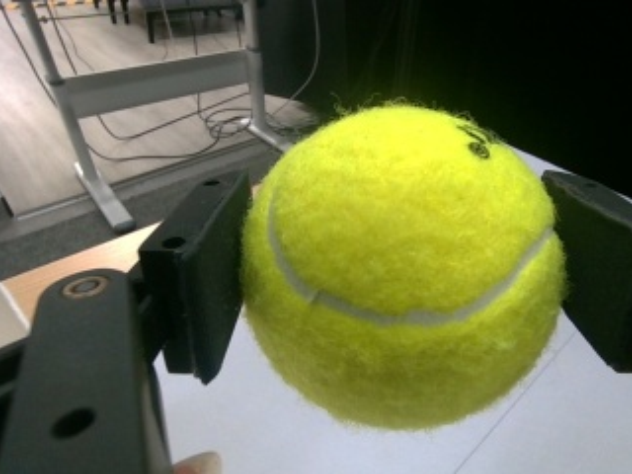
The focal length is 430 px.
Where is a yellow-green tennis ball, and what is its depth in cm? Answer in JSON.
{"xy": [403, 265], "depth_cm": 5.9}
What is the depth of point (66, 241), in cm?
141.1
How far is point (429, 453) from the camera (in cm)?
28.5
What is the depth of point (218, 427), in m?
0.29
